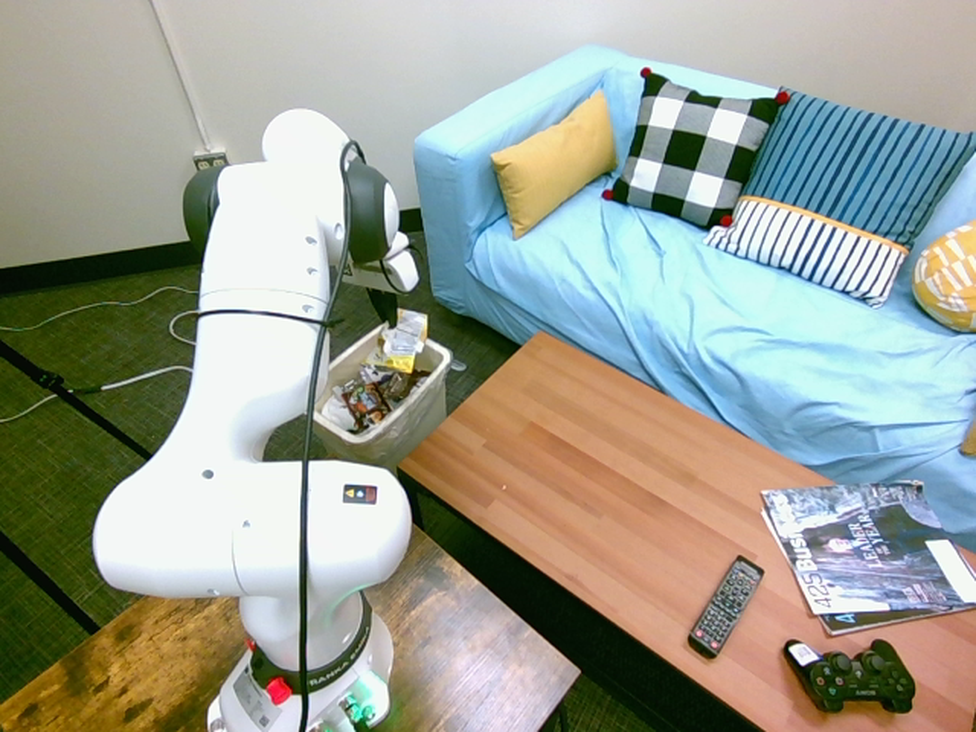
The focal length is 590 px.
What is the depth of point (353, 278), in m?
1.200
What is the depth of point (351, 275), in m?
1.198
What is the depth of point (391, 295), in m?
1.191
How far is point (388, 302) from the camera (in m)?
1.192
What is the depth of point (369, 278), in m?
1.165
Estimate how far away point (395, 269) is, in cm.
108.9
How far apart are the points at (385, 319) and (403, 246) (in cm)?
18.9
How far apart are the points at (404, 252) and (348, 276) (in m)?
0.165
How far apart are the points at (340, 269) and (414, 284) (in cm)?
18.6
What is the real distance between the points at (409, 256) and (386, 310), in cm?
14.4
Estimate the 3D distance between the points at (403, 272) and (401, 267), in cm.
0.9
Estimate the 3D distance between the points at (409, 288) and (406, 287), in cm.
0.8
